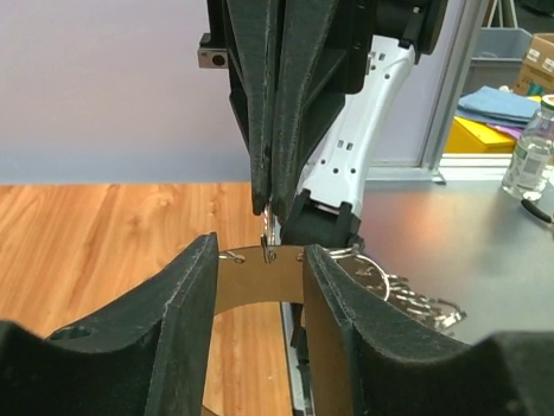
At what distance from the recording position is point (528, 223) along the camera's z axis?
0.745 meters

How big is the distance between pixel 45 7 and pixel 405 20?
504 mm

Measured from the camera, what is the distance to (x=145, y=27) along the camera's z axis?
67.6 centimetres

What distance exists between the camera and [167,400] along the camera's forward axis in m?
0.075

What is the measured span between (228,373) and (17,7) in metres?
0.584

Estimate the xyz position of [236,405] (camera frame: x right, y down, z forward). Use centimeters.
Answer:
(-4.2, 20.2, 47.7)

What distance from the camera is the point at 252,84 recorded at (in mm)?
156

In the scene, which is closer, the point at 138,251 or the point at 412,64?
the point at 412,64

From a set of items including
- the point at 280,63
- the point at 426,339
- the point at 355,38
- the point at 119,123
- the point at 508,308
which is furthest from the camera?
the point at 119,123

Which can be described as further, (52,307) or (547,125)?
(547,125)

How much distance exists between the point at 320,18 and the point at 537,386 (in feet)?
0.462

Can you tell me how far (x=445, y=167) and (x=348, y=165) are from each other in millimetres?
435

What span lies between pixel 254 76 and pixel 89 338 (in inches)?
4.32

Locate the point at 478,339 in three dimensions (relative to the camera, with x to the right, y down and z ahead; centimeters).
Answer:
(24.0, 15.7, 56.4)

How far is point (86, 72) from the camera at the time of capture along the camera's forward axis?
70.7cm

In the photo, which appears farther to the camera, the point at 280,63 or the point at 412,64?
the point at 412,64

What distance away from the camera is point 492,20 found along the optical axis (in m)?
3.894

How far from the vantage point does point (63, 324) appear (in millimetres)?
539

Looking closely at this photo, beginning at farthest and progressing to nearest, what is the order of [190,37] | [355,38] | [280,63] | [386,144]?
[386,144] → [190,37] → [355,38] → [280,63]

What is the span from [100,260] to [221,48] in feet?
1.606

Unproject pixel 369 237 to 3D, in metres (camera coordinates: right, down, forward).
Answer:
(0.137, 0.044, 0.699)

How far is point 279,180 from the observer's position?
0.157 m

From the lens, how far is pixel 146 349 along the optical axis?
6.6cm
